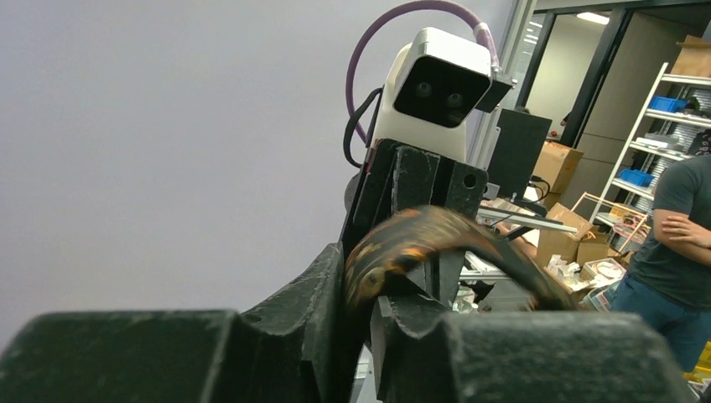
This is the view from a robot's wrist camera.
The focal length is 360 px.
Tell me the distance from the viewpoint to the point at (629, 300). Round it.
64 inches

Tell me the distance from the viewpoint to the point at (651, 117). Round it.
138 inches

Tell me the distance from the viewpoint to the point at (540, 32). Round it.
168 inches

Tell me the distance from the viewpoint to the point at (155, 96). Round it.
23 inches

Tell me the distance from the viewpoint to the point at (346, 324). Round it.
4 inches

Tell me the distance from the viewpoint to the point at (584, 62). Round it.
162 inches

